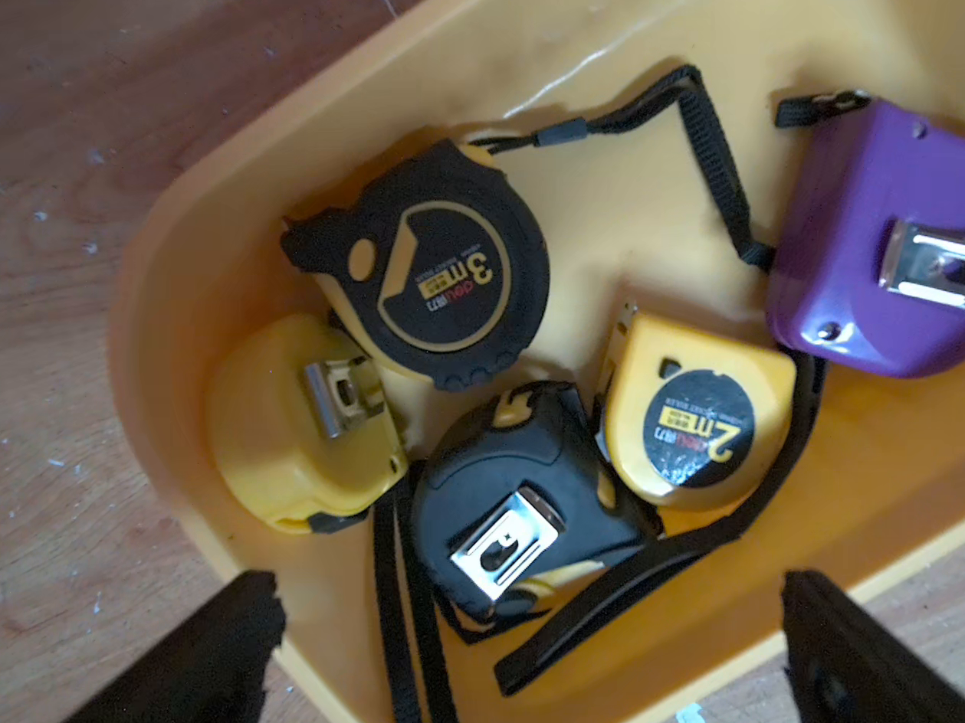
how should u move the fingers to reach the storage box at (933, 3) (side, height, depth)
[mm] 123 right / 94 up / 112 forward
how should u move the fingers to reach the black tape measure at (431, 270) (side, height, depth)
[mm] 24 left / 33 up / 67 forward
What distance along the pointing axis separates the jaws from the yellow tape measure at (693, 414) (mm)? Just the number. 66
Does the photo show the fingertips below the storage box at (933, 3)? yes
